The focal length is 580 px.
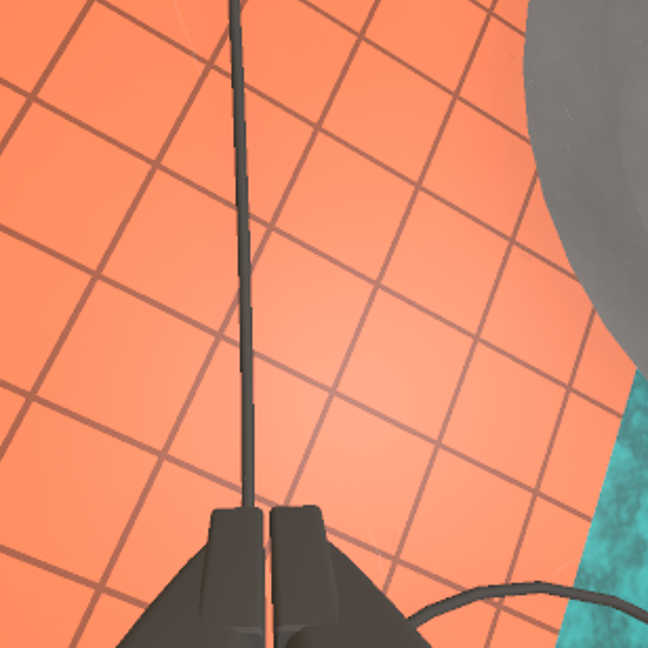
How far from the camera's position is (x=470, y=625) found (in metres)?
0.17

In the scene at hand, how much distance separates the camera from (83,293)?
159 millimetres

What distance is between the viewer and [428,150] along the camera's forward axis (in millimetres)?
210

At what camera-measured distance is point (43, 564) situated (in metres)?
0.14

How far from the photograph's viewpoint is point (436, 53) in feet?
0.72

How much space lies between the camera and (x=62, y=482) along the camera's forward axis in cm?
14.5

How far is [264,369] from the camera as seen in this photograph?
0.17 metres

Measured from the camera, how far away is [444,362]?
0.19m

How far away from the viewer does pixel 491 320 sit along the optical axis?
0.663 ft
